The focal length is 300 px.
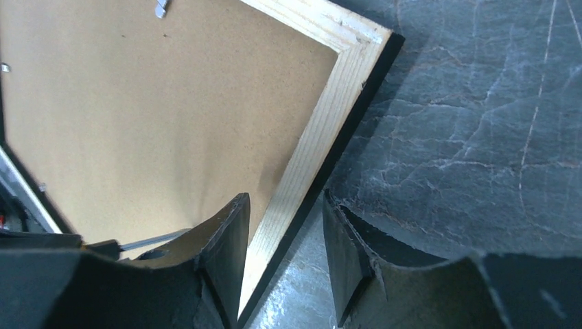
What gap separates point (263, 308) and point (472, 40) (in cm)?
19.0

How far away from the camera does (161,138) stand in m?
0.20

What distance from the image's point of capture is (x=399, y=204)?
133 millimetres

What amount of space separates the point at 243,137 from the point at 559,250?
14.2cm

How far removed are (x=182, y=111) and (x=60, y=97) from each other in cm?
18.4

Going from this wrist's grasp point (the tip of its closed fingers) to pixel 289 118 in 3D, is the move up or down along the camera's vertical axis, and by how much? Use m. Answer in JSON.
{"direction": "up", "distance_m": 0.039}

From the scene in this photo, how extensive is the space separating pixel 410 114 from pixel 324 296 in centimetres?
11.0

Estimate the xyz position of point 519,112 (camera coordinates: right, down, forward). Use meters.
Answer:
(0.081, -0.019, 0.103)

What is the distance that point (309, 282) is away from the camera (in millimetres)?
173

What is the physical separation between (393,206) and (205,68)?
12.5 cm

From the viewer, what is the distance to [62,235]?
155 mm

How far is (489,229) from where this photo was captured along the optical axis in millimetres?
116

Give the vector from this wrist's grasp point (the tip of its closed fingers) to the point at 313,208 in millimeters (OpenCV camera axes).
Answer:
(14, 6, 11)

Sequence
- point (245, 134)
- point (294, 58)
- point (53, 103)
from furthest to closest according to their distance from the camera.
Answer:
point (53, 103), point (245, 134), point (294, 58)

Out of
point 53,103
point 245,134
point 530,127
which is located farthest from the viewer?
point 53,103

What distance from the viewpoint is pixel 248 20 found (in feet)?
0.47

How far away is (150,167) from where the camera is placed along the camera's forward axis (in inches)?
8.70

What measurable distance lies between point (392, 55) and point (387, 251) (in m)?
0.08

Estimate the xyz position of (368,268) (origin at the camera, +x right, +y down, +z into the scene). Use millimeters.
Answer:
(17, 23, 65)

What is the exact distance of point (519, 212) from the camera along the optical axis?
10.9 centimetres

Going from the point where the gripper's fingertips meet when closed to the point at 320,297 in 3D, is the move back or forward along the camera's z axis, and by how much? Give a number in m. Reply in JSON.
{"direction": "forward", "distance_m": 0.021}

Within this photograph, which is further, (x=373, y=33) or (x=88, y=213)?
(x=88, y=213)

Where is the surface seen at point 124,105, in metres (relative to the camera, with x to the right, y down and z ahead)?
(-0.125, -0.046, 0.223)

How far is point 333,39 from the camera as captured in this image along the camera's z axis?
11.4 cm

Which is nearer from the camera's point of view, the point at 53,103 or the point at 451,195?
the point at 451,195

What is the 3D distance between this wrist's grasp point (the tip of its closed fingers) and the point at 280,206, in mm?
5
